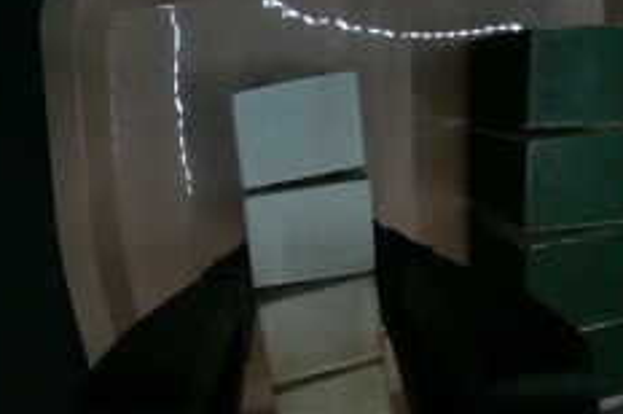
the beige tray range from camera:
6 in
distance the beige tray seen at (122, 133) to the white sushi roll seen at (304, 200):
3 in
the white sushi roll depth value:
4 in
